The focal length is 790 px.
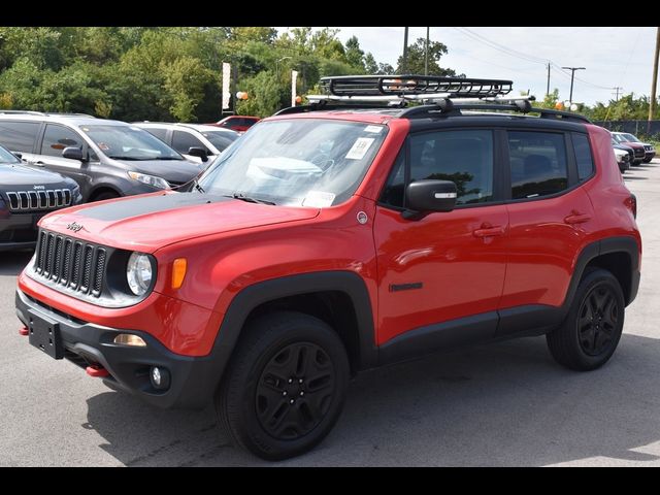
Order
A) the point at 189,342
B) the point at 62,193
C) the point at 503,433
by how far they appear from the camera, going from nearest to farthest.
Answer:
the point at 189,342, the point at 503,433, the point at 62,193

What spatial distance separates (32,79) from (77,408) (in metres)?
37.0

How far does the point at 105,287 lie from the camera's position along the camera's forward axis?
12.7 feet

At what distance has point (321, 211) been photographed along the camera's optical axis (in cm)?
420

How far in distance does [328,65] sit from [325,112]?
73.1 meters

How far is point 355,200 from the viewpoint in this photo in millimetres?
4273

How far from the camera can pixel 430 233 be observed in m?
4.50

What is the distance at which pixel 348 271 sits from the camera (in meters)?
4.11

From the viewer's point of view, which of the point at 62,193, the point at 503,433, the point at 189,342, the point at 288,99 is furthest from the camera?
the point at 288,99

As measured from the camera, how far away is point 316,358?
4.08 meters

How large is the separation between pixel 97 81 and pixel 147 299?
4042 centimetres

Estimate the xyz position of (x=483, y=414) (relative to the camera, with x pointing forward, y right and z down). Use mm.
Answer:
(4801, 927, 1008)

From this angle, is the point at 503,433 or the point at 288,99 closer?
the point at 503,433

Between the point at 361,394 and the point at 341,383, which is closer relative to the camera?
the point at 341,383

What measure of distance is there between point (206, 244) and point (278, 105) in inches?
2145

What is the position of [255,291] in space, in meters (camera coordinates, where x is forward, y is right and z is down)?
(3.78, -0.36, 0.21)

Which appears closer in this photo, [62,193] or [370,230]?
[370,230]

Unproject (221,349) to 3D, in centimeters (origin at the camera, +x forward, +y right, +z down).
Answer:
(371, -51, 48)

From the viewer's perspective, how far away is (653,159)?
156ft

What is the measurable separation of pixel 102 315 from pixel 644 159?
37996 millimetres

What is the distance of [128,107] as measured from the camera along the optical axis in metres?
43.8

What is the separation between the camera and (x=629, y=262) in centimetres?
591

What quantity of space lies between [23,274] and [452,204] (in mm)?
2510
